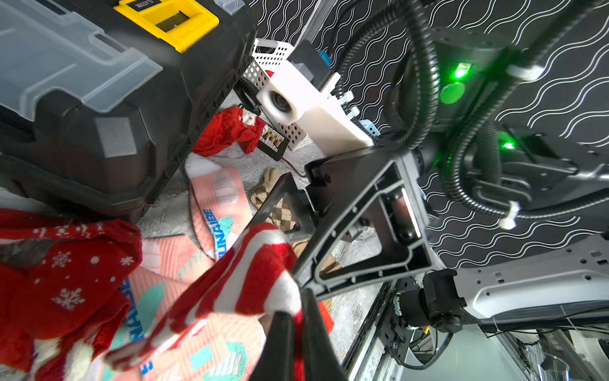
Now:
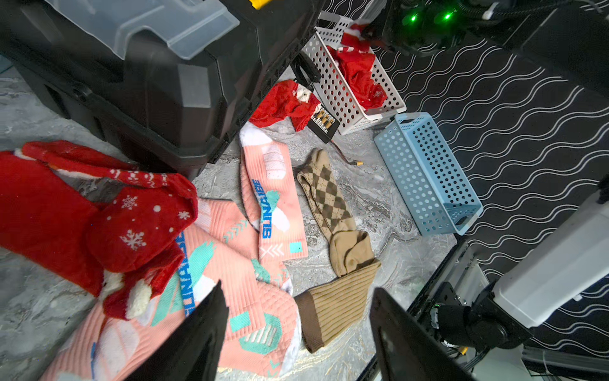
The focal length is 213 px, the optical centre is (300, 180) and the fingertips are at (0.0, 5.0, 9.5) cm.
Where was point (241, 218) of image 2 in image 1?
[195, 251]
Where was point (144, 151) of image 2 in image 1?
[73, 203]
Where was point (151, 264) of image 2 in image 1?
[91, 321]
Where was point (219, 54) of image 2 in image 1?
[140, 102]
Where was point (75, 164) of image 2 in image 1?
out of view
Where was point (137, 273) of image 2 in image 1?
[75, 334]
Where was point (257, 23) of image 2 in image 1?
[181, 66]
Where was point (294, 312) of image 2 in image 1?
[259, 334]
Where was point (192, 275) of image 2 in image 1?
[142, 322]
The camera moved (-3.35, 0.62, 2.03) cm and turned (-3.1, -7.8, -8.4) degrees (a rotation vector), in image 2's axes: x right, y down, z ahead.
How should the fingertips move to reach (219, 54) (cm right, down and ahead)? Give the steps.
In image 1: (140, 102)
Lens distortion: small
Without the rotation = (140, 102) rotated by (3.1, 7.8, 8.4) degrees = (191, 76)
Disparity in x = 191 − 219 = -28 px
Pixels from centre = 191 − 300 = -109 px
Depth = (focal length × move right − pixels from centre × move ahead) ÷ disparity = (213 × (-3.35) − (-109) × 2.03) ÷ (-28) = (-713.55 − (-221.27)) ÷ (-28) = -492.28 ÷ (-28) = 17.6 cm
Right of the camera ≈ -6.7 cm
Down from the camera ≈ -9.7 cm
Offset = (right, down, depth) − fingertips = (-6.7, -9.7, 17.6) − (0.0, 5.0, 9.5) = (-6.7, -14.7, 8.1) cm
Between the fingers? no
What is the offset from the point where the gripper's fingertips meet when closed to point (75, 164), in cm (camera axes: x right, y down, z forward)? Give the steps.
In image 1: out of view, so can't triangulate
Depth ≈ 19.5 cm
Right of the camera ≈ -20.6 cm
Down from the camera ≈ -1.3 cm
Offset = (right, down, depth) − fingertips = (-20.6, -1.3, 19.5) − (0.0, 5.0, 9.5) = (-20.6, -6.3, 10.0) cm
Between the fingers? no
